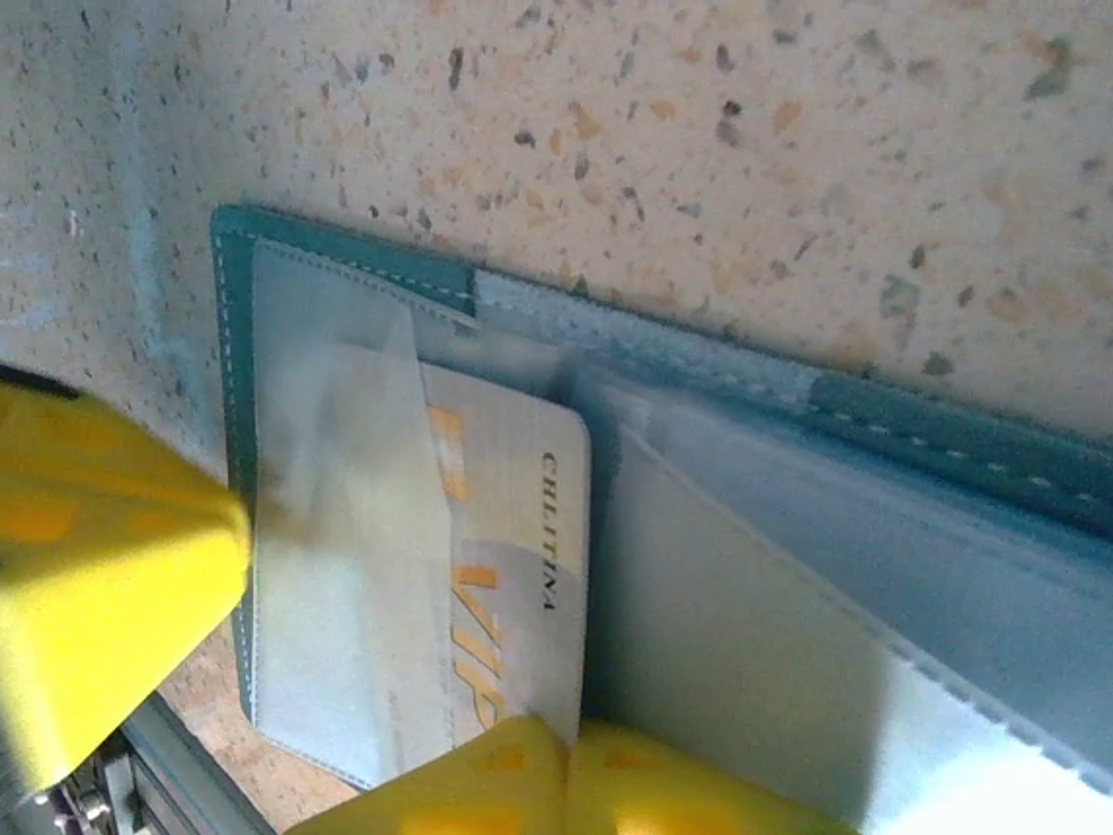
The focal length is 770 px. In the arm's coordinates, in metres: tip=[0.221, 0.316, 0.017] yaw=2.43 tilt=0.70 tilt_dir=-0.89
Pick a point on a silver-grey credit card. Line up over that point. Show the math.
Silver-grey credit card: at (515, 527)
Where the gripper would land: (577, 750)
Gap right in the image ≈ -0.009 m
Gap up in the image ≈ 0.028 m
Image right, in the arm's axes = (cos(yaw), sin(yaw)) = (cos(2.43), sin(2.43)) = (-0.757, 0.653)
Image up, in the arm's axes = (-sin(yaw), cos(yaw)) = (-0.653, -0.757)
Move = gap right * image right + gap up * image up = -0.009 * (-0.757, 0.653) + 0.028 * (-0.653, -0.757) = (-0.011, -0.027) m
New position = tip + move = (0.221, 0.316) + (-0.011, -0.027) = (0.210, 0.289) m
Length of the move = sqrt((-0.011)^2 + (-0.027)^2) = 0.029 m
Lined up before moving (within 0.02 m)? 0.029 >= 0.02, so no
